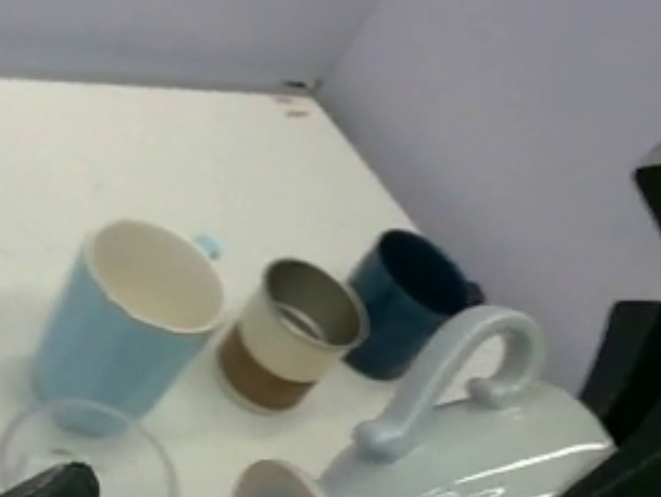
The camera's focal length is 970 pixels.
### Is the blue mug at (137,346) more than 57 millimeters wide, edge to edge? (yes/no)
yes

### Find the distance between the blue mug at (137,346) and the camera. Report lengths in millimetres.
495 millimeters

